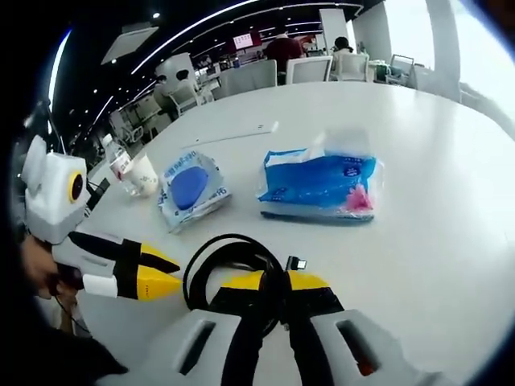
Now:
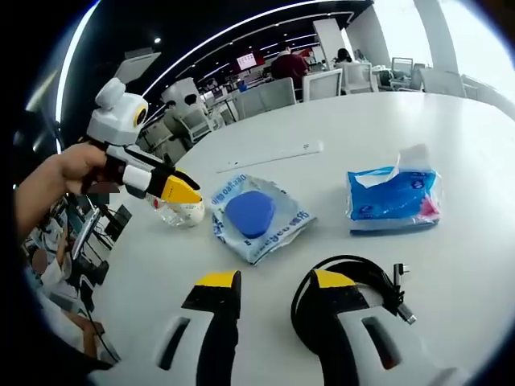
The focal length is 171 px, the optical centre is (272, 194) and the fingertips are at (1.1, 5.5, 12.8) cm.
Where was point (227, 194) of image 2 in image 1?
[177, 168]
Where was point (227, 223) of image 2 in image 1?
[170, 195]
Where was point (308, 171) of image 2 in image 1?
[251, 151]
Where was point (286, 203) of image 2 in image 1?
[215, 179]
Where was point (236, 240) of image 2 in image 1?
[170, 210]
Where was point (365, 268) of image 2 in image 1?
[252, 250]
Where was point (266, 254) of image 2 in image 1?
[181, 224]
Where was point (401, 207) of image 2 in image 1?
[319, 194]
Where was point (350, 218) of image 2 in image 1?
[258, 198]
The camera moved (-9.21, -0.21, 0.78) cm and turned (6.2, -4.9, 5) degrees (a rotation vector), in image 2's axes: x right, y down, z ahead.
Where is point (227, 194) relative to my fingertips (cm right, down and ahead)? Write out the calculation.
In image 1: (177, 168)
Lens distortion: too large to triangulate
Estimated depth ~ 34.6 cm
Right of the camera ~ -9.3 cm
Down from the camera ~ -0.2 cm
Offset = (right, down, depth) - fingertips = (-9.3, -0.2, 34.6) - (1.1, 5.5, 12.8) = (-10.4, -5.7, 21.8) cm
Between the fingers? no
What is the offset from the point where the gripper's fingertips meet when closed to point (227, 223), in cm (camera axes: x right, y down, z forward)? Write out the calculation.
In image 1: (170, 195)
Lens distortion: too large to triangulate
Estimated depth ~ 28.9 cm
Right of the camera ~ -7.9 cm
Down from the camera ~ 5.0 cm
Offset = (right, down, depth) - fingertips = (-7.9, 5.0, 28.9) - (1.1, 5.5, 12.8) = (-9.0, -0.5, 16.1) cm
Between the fingers? no
